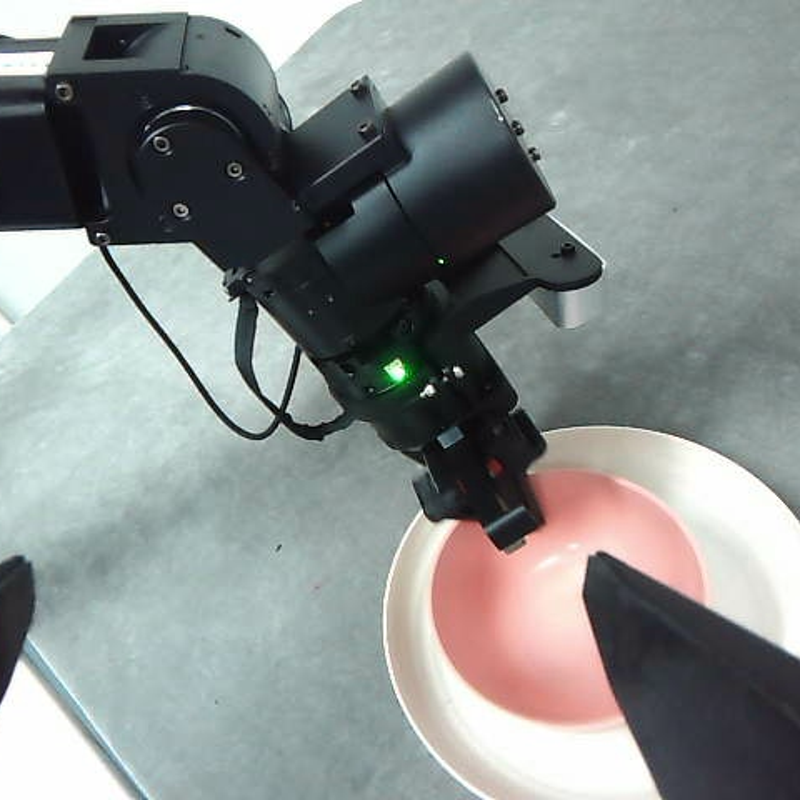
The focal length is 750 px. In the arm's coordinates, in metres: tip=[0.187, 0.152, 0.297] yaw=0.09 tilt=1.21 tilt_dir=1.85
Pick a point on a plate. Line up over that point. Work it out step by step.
Plate: pixel (744, 502)
Going straight down, the gripper lands: below the image
Offset right in the image ≈ 0.106 m
Offset up in the image ≈ 0.158 m
Image right, in the arm's axes = (cos(yaw), sin(yaw)) = (cos(0.09), sin(0.09)) = (0.996, 0.090)
Image up, in the arm's axes = (-sin(yaw), cos(yaw)) = (-0.090, 0.996)
Move = offset right × image right + offset up × image up = 0.106 × (0.996, 0.090) + 0.158 × (-0.090, 0.996) = (0.091, 0.167) m
New position = tip + move = (0.187, 0.152) + (0.091, 0.167) = (0.278, 0.319) m
Distance to move = √(0.091² + 0.167²) = 0.190 m
Lined up before moving (within 0.02 m)? 0.190 ≥ 0.02, so no
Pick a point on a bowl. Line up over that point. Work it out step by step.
Bowl: pixel (560, 617)
Going straight down, the gripper lands: below the image
Offset right in the image ≈ 0.008 m
Offset up in the image ≈ 0.125 m
Image right, in the arm's axes = (cos(yaw), sin(yaw)) = (cos(0.09), sin(0.09)) = (0.996, 0.090)
Image up, in the arm's axes = (-sin(yaw), cos(yaw)) = (-0.090, 0.996)
Move = offset right × image right + offset up × image up = 0.008 × (0.996, 0.090) + 0.125 × (-0.090, 0.996) = (-0.003, 0.125) m
New position = tip + move = (0.187, 0.152) + (-0.003, 0.125) = (0.184, 0.277) m
Distance to move = √((-0.003)² + 0.125²) = 0.125 m
Lined up before moving (within 0.02 m)? 0.125 ≥ 0.02, so no
